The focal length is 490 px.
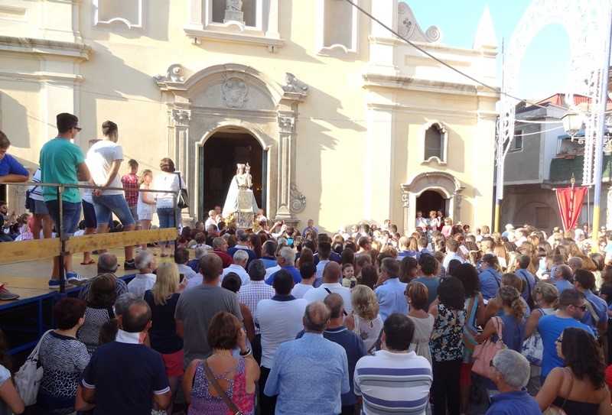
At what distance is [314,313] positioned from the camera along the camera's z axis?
3.45m

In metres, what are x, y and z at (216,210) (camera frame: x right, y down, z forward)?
(-2.84, 0.10, 15.55)

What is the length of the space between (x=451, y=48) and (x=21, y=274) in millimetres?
17988

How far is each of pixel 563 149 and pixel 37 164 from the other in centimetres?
2434

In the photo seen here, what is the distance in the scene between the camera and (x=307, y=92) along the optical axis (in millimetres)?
17781

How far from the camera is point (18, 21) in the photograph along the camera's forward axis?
49.7 ft

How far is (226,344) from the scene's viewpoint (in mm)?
3213

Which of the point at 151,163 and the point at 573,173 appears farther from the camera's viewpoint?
the point at 573,173

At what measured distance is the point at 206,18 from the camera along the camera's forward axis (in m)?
16.9

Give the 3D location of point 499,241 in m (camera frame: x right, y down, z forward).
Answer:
(3.44, 0.60, 8.76)

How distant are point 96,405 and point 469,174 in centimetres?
1898

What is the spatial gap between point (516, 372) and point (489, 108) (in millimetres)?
18980

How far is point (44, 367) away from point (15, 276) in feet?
10.9

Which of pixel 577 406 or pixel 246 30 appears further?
pixel 246 30

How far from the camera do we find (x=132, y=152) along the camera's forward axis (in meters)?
16.3

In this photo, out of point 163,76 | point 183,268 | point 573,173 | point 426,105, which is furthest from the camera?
point 573,173

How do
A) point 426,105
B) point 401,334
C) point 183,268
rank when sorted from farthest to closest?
point 426,105
point 183,268
point 401,334

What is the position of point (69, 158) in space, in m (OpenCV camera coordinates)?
(-2.64, -0.55, 5.51)

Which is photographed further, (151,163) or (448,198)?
(448,198)

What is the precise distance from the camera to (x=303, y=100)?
17844 millimetres

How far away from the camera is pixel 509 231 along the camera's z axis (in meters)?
13.1

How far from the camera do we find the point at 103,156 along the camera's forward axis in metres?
6.39

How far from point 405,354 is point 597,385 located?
1.30 metres
